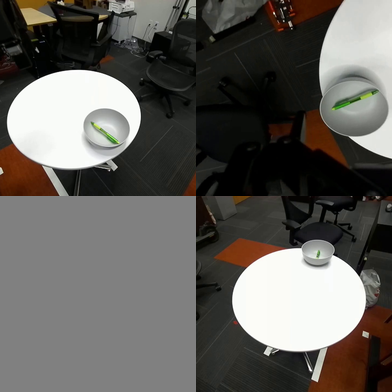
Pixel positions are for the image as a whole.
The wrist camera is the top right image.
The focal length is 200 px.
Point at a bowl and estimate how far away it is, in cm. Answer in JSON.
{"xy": [357, 125], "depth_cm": 54.3}
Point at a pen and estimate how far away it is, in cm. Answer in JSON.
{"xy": [354, 100], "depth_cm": 52.9}
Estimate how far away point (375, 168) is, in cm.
9.6
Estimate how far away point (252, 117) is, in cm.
104.0
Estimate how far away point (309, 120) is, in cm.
154.0
